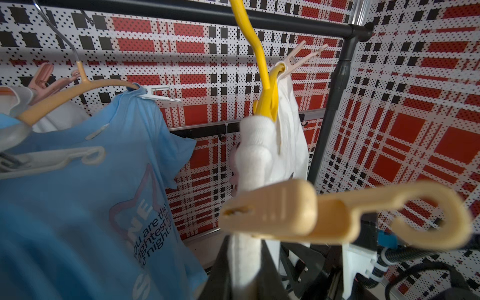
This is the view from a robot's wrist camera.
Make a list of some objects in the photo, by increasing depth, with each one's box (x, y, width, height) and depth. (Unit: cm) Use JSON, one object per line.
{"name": "black metal clothes rack", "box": [38, 0, 335, 185], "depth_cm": 18.4}
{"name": "light blue t-shirt", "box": [0, 88, 206, 212], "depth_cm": 18.8}

